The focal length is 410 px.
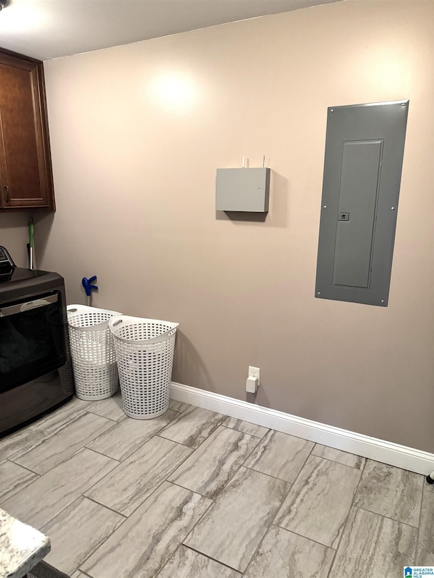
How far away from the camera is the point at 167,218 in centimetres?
255

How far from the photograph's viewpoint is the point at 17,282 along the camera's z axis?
91.6 inches

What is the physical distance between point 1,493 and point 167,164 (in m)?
1.93

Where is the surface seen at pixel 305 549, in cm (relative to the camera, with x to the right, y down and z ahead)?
(36, 105, 164)

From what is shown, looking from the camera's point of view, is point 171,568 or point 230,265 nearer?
point 171,568

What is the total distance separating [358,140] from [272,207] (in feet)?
1.72

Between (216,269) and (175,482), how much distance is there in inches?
46.1

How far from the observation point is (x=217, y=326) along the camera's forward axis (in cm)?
254

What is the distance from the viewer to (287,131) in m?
2.10

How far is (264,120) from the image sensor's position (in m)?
2.14

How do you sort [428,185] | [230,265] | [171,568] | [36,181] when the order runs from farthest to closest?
[36,181], [230,265], [428,185], [171,568]

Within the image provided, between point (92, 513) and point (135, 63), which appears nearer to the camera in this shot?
point (92, 513)

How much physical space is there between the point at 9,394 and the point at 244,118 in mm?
2003

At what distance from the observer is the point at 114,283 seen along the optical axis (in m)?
2.87

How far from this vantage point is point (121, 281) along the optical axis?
2836 millimetres

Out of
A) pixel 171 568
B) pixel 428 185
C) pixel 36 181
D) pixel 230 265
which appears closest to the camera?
pixel 171 568

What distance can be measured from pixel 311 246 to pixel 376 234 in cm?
32

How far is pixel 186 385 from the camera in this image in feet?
8.98

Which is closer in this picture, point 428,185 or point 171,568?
point 171,568

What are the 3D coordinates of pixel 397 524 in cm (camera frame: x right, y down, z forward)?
(78, 101, 176)

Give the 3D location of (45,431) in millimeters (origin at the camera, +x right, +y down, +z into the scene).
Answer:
(-1007, 834, 2396)

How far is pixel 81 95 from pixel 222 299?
1.63m

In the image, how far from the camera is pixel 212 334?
2.56m
